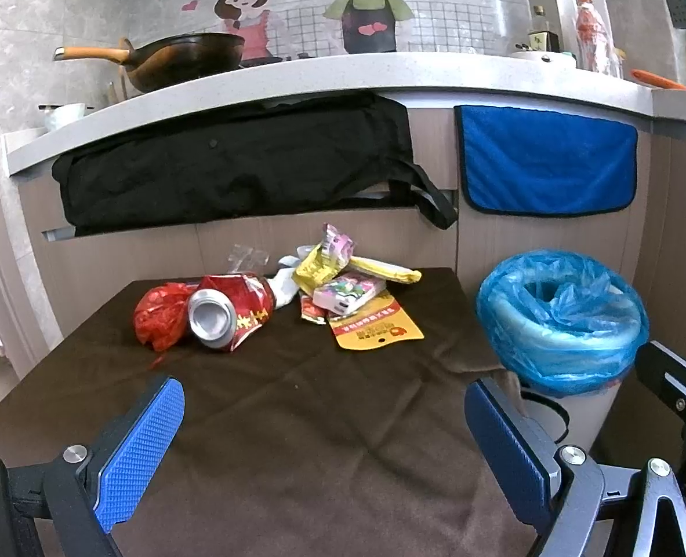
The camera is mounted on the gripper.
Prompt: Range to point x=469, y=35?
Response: ~86.0 centimeters

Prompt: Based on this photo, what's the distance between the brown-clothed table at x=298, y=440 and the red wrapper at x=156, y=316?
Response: ~22.6 centimeters

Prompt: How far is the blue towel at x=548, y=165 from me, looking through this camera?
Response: ~48.0 centimeters

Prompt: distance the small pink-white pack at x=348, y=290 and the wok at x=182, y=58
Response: ~64.2 centimeters

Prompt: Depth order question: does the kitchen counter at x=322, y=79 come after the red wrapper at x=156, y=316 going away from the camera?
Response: yep

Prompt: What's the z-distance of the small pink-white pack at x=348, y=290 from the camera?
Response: ~45.1 centimeters

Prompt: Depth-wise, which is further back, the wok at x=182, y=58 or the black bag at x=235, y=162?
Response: the wok

